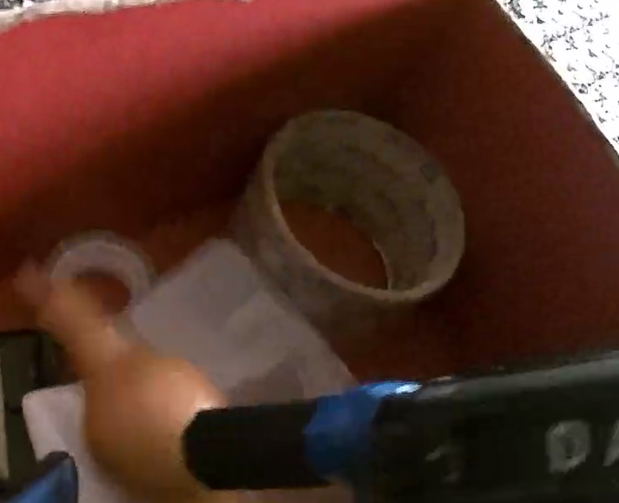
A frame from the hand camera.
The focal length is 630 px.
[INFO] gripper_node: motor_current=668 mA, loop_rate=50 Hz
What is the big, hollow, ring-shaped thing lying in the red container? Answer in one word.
Tape

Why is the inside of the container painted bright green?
The inside of the container is actually red, not green.

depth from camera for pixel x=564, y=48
18.9 inches, roughly.

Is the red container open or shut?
It is open, so the things inside can be seen.

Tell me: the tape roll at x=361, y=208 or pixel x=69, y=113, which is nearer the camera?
Pixel x=69, y=113.

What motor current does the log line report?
668 mA

